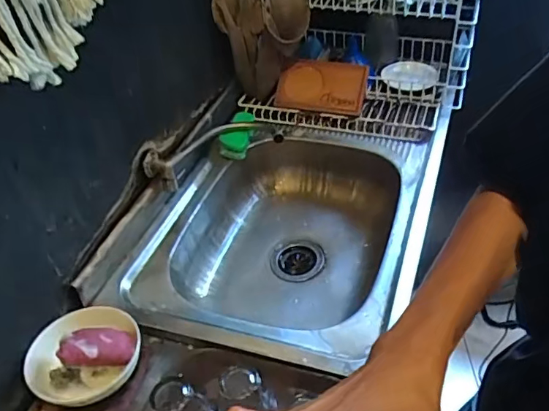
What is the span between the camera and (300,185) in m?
1.16

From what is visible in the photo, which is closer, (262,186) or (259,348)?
(259,348)

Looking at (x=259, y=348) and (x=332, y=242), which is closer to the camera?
(x=259, y=348)

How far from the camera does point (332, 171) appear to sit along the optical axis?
1131 mm

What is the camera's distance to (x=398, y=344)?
0.30 m

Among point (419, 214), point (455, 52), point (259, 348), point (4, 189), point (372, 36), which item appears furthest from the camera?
point (372, 36)

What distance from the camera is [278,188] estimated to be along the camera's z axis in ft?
3.80

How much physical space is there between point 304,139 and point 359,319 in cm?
48.7

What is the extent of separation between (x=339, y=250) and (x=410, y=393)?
2.634 ft

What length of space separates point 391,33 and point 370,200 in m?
0.50

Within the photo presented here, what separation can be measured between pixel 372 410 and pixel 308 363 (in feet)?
1.60

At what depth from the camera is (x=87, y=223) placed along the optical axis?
0.82 metres

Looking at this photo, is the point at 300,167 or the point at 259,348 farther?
the point at 300,167

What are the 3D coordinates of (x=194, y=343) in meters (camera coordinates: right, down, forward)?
(-0.121, 0.212, 0.785)

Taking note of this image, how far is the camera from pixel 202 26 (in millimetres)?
1060

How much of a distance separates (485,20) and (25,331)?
99.4 centimetres

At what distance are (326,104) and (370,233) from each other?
0.31 metres

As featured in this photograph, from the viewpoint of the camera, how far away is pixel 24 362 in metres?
0.73

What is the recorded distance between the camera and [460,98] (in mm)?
1100

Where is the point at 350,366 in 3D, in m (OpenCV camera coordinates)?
(0.109, 0.231, 0.706)

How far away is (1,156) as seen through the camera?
2.172ft

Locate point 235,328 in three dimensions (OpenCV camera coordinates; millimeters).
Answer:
(-58, 191, 784)

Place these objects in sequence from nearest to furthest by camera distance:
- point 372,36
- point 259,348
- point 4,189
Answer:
1. point 4,189
2. point 259,348
3. point 372,36
